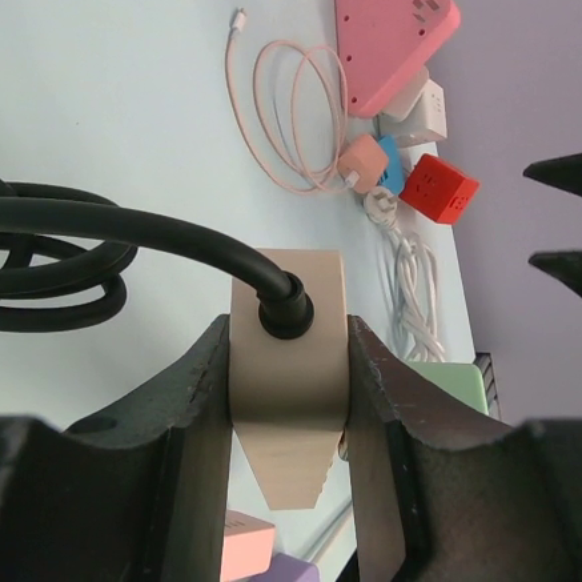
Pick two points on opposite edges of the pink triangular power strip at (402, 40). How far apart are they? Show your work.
Actual size ~ 10.8 cm
Edge pixels: (337, 43), (447, 38)
Size in the image = sqrt((447 - 337)**2 + (43 - 38)**2) = 110 px
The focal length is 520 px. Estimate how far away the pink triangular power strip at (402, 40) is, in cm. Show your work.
Depth = focal length * actual size / size in the image = 520 * 10.8 / 110 = 51.1 cm
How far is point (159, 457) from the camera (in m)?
0.063
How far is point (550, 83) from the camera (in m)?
0.670
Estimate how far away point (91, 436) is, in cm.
7.0
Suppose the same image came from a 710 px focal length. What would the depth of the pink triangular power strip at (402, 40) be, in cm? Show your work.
Depth = focal length * actual size / size in the image = 710 * 10.8 / 110 = 69.7 cm
